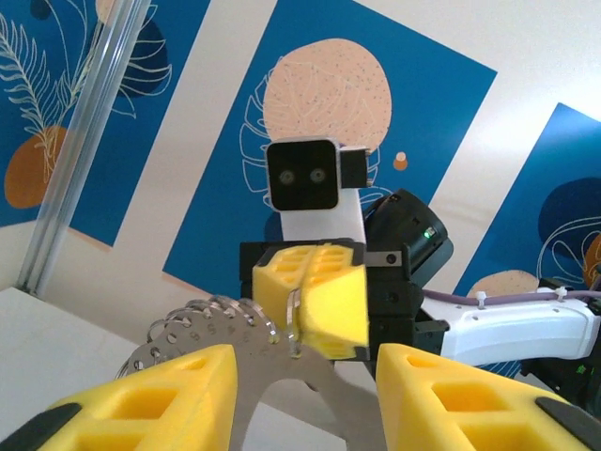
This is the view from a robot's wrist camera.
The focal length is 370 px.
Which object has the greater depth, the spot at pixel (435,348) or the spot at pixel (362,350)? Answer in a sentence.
Checking the spot at pixel (435,348) against the spot at pixel (362,350), the farther from the camera turns out to be the spot at pixel (435,348).
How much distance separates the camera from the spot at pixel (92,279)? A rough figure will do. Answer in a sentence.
Looking through the camera, the spot at pixel (92,279) is about 76 cm away.
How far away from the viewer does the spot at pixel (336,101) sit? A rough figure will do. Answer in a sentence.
The spot at pixel (336,101) sits 69 cm from the camera.
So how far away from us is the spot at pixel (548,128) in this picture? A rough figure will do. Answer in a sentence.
The z-distance from the camera to the spot at pixel (548,128) is 67 cm.
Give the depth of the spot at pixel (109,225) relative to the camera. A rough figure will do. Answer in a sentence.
The spot at pixel (109,225) lies at roughly 74 cm from the camera.
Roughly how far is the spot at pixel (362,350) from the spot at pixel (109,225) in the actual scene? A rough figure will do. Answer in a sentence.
The distance from the spot at pixel (362,350) to the spot at pixel (109,225) is 72 cm.
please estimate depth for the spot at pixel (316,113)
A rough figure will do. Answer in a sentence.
The spot at pixel (316,113) lies at roughly 69 cm from the camera.
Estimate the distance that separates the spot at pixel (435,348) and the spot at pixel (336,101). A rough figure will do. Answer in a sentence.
The spot at pixel (336,101) lies at a distance from the spot at pixel (435,348) of about 51 cm.
